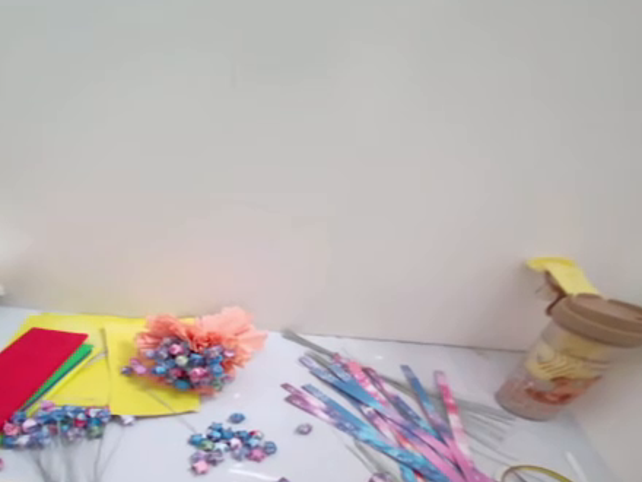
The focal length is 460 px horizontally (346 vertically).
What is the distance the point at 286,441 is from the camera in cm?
37.7

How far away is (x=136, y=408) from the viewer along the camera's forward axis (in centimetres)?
37.8

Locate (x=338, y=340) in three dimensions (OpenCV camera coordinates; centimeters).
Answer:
(2.5, 17.3, 59.8)

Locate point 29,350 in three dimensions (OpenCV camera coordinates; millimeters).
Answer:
(-304, 143, 429)

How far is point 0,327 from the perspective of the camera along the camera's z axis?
512 mm

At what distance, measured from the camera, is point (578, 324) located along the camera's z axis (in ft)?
1.462

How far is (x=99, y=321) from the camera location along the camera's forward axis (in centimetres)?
52.5

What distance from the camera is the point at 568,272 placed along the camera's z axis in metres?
0.534

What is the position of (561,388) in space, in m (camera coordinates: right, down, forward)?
(0.247, 0.198, 0.464)

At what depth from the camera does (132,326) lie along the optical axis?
1.723ft

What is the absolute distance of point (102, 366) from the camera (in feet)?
1.427

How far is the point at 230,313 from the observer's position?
517 mm
